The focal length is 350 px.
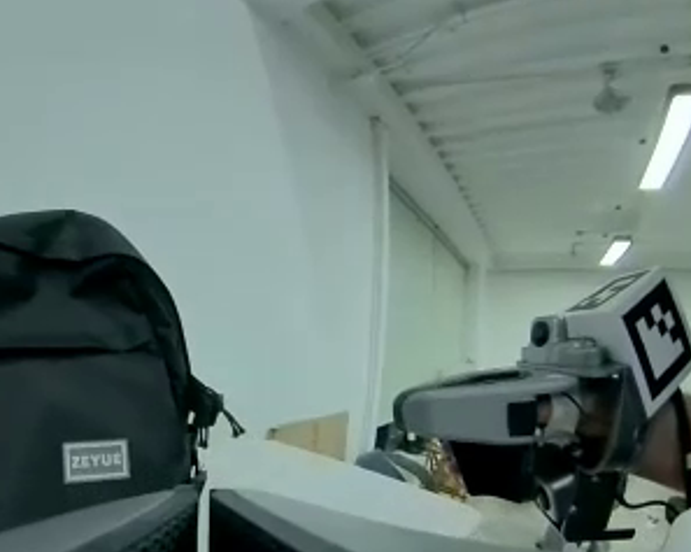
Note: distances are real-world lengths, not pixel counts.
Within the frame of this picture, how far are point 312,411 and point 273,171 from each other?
99.4 centimetres

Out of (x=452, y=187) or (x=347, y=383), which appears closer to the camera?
(x=347, y=383)

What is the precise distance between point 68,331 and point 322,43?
184.2 cm

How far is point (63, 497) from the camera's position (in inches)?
6.16

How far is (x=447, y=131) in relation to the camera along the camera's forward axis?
9.073ft

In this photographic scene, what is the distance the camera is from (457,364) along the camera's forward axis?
4923mm

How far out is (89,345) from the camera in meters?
0.227

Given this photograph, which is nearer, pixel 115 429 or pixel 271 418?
pixel 115 429

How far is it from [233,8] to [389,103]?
1.258 metres

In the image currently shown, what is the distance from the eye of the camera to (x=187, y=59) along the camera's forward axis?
0.975m

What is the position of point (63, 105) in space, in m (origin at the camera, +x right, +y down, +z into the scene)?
(-0.608, -0.439, 0.616)

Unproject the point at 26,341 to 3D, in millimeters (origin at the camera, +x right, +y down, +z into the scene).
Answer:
(-239, 45, 190)

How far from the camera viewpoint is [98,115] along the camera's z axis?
0.699 m

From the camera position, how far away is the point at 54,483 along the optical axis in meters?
0.156

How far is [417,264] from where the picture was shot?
337.7 cm

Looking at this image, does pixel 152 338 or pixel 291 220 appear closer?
pixel 152 338

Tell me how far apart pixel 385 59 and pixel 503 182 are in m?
2.009
